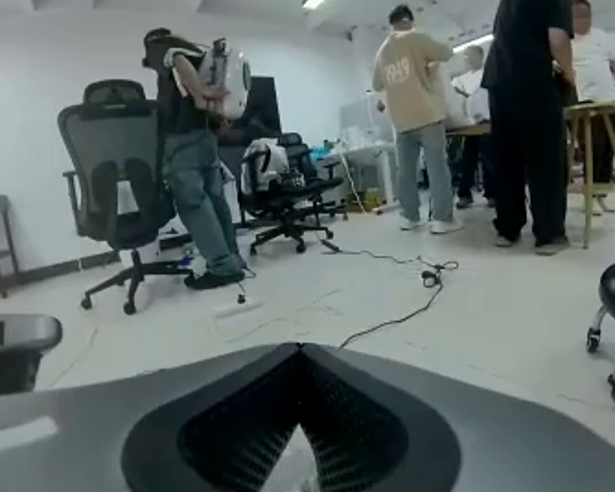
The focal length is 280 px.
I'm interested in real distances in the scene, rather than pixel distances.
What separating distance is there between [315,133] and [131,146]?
9.771ft

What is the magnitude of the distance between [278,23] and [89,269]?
157.27 inches

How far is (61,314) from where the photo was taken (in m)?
1.299

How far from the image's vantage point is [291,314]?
109.6 cm

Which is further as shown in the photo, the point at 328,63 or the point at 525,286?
the point at 328,63

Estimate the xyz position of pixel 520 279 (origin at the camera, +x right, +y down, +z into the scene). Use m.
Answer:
(0.870, 0.153, 0.990)

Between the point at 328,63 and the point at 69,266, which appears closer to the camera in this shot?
the point at 69,266

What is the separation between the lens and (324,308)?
1100 mm

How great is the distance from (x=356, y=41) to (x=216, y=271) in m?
4.551

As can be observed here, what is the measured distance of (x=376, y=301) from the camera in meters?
1.082

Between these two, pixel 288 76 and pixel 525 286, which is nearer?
pixel 525 286

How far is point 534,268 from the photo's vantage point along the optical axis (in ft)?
3.423

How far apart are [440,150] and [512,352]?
4.787 feet

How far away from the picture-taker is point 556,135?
99.9cm

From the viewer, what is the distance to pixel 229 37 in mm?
2911

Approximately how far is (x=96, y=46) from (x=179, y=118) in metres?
2.291

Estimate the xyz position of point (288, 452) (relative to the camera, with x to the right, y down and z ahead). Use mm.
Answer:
(-37, 417, 502)

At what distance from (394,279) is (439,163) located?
0.973 meters

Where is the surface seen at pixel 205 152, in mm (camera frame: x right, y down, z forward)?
(-577, -522, 1451)

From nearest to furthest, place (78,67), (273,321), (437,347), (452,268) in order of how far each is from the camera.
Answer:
(437,347) → (273,321) → (452,268) → (78,67)

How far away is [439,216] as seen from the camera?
186.3 centimetres

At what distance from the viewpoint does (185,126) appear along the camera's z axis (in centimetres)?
134.8

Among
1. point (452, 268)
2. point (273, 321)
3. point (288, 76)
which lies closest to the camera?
point (273, 321)
